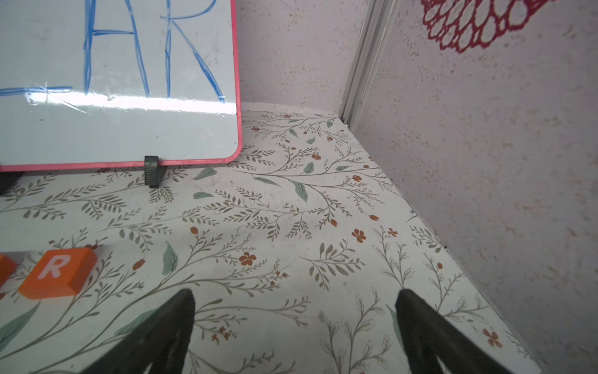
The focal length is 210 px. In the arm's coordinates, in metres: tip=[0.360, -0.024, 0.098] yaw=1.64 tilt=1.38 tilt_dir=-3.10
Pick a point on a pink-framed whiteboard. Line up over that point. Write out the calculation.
Pink-framed whiteboard: at (148, 98)
Where the gripper would land: (281, 364)
Error right in the image ≈ -0.172 m
Error up in the image ≈ 0.200 m
Image right, in the arm's axes = (cos(yaw), sin(yaw)) = (cos(1.64), sin(1.64)) = (-0.069, 0.998)
Image up, in the arm's axes = (-sin(yaw), cos(yaw)) = (-0.998, -0.069)
Move = error right × image right + error up × image up = -0.172 × (-0.069, 0.998) + 0.200 × (-0.998, -0.069) = (-0.188, -0.185) m
Goal = tip + move = (0.360, -0.024) + (-0.188, -0.185) = (0.172, -0.209) m
Distance to move = √((-0.188)² + (-0.185)²) = 0.264 m
Lined up before moving (within 0.02 m)? 0.264 ≥ 0.02, so no
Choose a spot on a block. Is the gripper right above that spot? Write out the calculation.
Block: at (57, 278)
Where the gripper would land: (281, 364)
Error right in the image ≈ -0.168 m
Error up in the image ≈ 0.037 m
Image right, in the arm's axes = (cos(yaw), sin(yaw)) = (cos(1.64), sin(1.64)) = (-0.069, 0.998)
Image up, in the arm's axes = (-sin(yaw), cos(yaw)) = (-0.998, -0.069)
Move = error right × image right + error up × image up = -0.168 × (-0.069, 0.998) + 0.037 × (-0.998, -0.069) = (-0.025, -0.170) m
Goal = tip + move = (0.360, -0.024) + (-0.025, -0.170) = (0.335, -0.194) m
Distance to move = √((-0.025)² + (-0.170)²) = 0.172 m
Lined up (within 0.02 m)? 0.172 ≥ 0.02, so no
